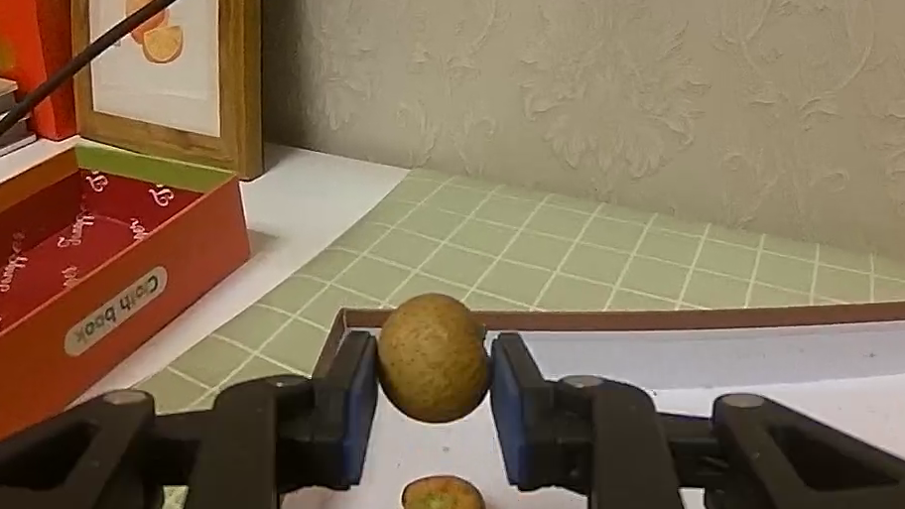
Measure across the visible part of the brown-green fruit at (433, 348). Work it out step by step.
Real span ~ 2.6 cm
Opposite edges: (433, 294), (433, 422)
Apparent span = 422 - 294 = 128 px
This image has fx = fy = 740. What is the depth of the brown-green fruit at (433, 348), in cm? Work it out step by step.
Distance from the camera = focal length * real span / apparent span = 740 * 2.6 / 128 = 15.0 cm
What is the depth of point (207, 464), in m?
0.08
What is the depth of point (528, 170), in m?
0.56
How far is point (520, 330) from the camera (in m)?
0.33
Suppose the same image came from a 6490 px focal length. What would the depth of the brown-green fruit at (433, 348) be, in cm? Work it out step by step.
Distance from the camera = focal length * real span / apparent span = 6490 * 2.6 / 128 = 131.8 cm
